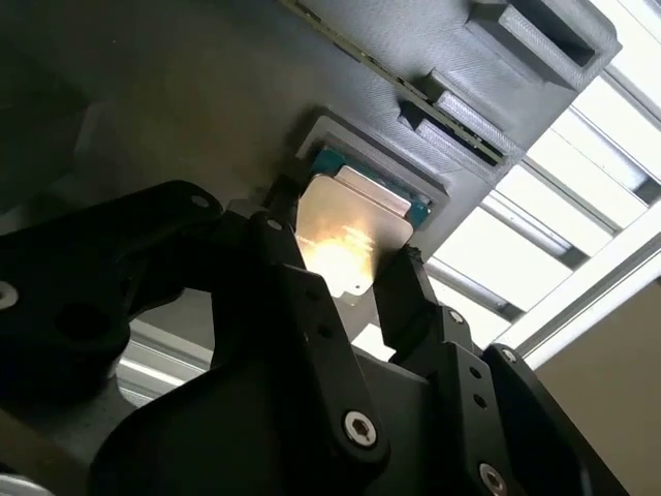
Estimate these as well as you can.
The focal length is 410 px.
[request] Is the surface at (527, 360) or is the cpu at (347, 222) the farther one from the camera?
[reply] the surface at (527, 360)
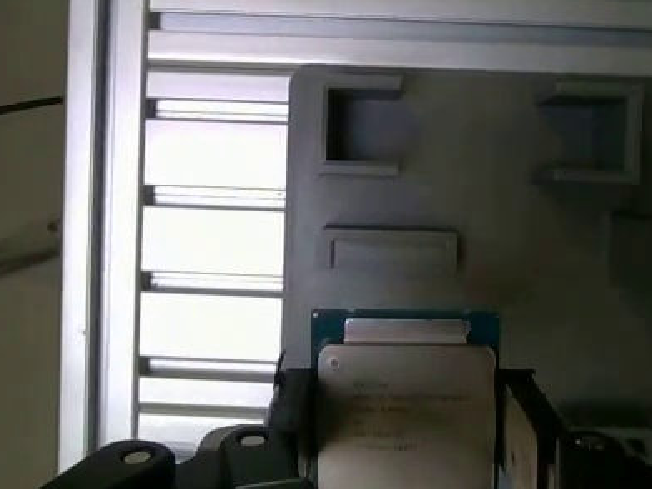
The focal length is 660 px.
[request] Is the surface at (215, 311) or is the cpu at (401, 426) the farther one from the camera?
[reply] the surface at (215, 311)
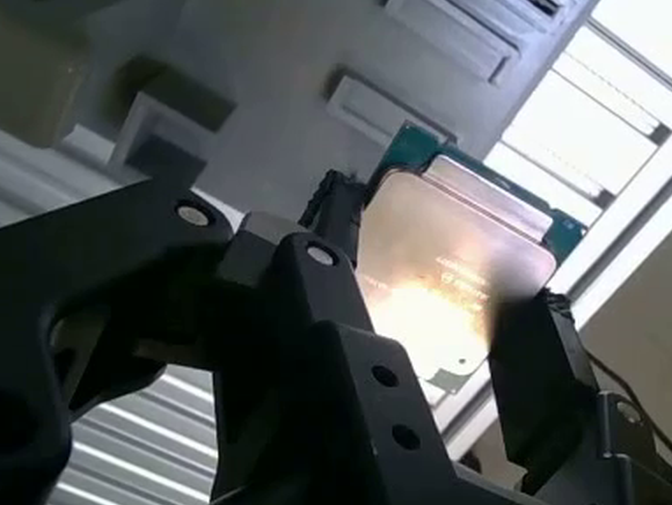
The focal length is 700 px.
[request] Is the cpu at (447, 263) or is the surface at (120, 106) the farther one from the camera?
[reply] the surface at (120, 106)
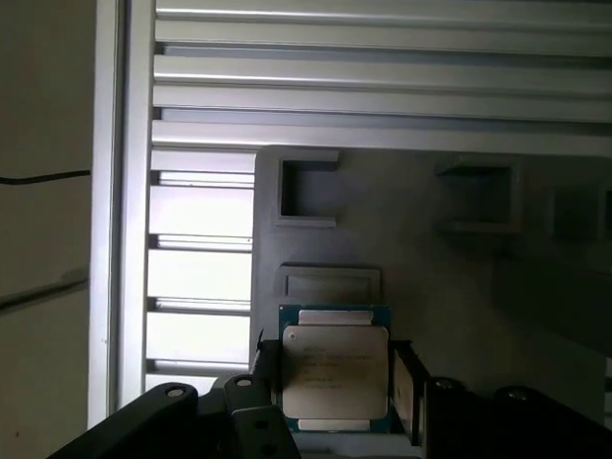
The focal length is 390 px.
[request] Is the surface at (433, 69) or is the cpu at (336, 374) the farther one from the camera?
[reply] the surface at (433, 69)
